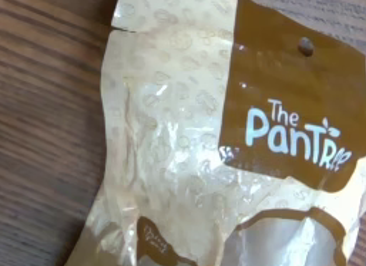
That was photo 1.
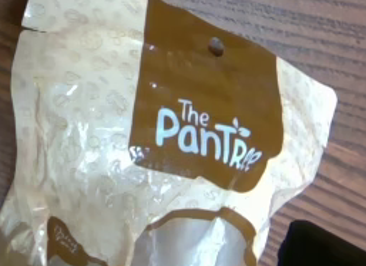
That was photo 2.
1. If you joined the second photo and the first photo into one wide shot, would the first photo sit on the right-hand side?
no
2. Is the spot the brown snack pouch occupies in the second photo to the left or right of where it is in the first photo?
left
